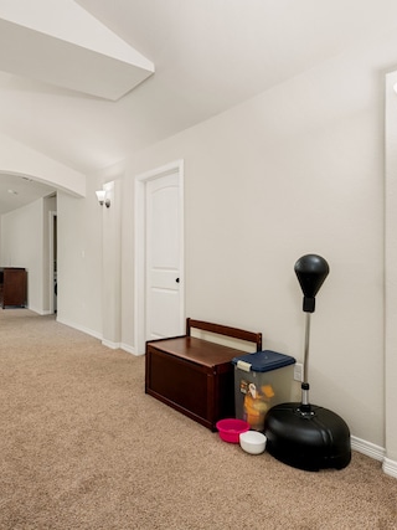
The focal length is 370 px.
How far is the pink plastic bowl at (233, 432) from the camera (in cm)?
241.8
